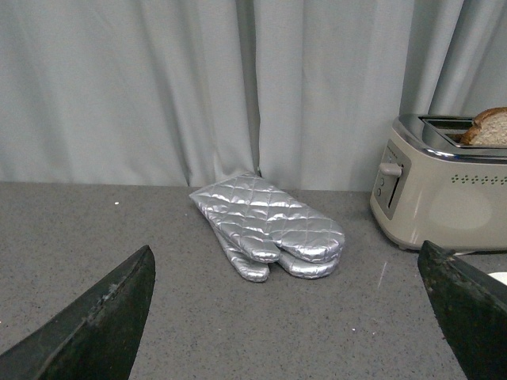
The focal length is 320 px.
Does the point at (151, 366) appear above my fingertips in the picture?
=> no
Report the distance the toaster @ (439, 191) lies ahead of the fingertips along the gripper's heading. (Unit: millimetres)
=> about 308mm
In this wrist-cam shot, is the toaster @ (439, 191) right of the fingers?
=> yes
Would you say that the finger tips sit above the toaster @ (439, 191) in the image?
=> no
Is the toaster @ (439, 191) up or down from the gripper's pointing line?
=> down
